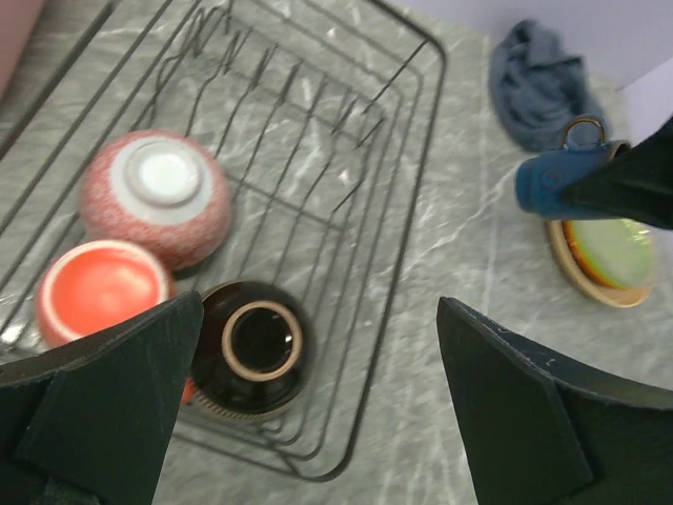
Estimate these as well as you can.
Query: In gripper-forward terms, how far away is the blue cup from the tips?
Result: 0.197 m
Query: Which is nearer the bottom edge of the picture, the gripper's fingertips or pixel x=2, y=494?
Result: pixel x=2, y=494
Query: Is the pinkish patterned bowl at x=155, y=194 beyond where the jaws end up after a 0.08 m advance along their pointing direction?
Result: yes
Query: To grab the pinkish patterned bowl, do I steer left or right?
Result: left
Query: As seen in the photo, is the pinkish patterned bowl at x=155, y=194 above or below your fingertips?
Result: above
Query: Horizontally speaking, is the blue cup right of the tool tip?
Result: yes
